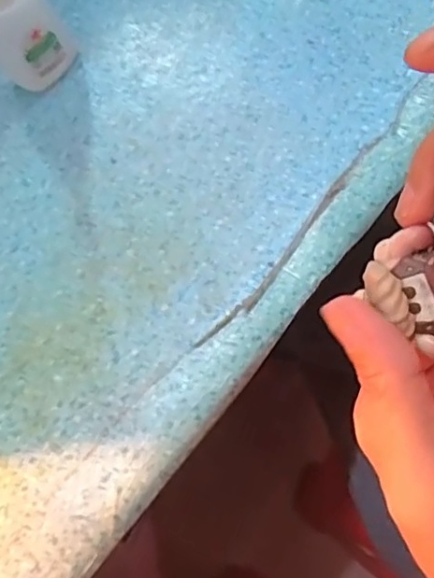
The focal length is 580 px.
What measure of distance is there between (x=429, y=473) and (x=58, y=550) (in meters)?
0.141

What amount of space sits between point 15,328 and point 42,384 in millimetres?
26

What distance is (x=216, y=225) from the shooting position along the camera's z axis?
24.7 centimetres

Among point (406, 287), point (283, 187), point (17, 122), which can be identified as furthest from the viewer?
point (17, 122)

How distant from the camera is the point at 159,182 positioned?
25.5cm

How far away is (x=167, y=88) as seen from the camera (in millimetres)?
267

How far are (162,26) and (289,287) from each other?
5.74 inches

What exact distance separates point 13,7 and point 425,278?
7.81 inches

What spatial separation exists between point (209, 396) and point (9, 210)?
11.9cm

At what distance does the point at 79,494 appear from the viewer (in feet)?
0.745

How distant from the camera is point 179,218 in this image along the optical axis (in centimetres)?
25.0

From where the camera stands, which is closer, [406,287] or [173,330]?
[406,287]

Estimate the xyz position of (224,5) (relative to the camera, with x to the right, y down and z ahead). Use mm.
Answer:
(4, -143, 276)

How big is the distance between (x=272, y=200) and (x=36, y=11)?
0.131 metres

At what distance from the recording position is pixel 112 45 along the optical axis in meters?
0.277

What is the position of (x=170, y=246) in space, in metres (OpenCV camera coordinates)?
(-0.019, -0.019, 0.247)

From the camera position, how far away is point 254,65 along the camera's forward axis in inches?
10.40

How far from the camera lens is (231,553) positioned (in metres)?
0.904

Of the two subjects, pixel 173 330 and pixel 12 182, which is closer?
pixel 173 330

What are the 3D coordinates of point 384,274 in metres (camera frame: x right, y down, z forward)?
(0.045, -0.004, 0.154)

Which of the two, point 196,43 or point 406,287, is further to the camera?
point 196,43

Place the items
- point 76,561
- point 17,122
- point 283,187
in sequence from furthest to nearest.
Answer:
1. point 17,122
2. point 283,187
3. point 76,561

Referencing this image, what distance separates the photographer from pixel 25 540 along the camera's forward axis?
22.4 cm
